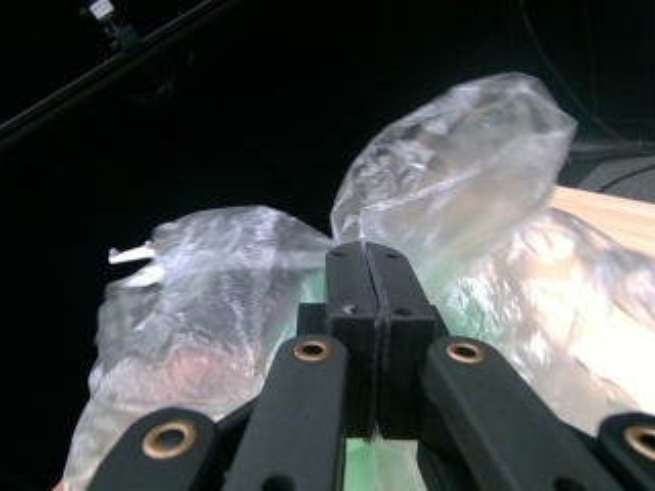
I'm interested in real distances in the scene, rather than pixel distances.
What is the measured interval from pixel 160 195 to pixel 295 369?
1034 mm

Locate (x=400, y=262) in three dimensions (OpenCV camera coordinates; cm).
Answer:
(1.8, 0.4, 10.9)

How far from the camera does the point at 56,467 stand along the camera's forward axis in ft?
3.488

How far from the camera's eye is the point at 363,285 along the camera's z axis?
9.3 cm

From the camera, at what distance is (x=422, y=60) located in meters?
1.272

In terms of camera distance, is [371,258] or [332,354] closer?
[332,354]

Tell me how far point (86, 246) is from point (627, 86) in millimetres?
1616

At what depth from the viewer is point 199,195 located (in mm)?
1066

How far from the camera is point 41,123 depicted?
0.835 m

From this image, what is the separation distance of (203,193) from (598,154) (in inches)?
54.40

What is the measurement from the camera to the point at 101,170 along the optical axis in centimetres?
93.8

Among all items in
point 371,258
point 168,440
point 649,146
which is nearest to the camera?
point 168,440

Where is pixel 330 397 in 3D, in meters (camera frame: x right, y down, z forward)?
(0.000, 0.022, 0.063)

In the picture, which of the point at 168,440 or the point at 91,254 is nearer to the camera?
the point at 168,440

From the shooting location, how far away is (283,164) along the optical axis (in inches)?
45.36

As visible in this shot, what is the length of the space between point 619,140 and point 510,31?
1.788 ft

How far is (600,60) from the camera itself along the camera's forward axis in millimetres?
1377

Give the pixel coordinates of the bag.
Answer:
(455, 174)
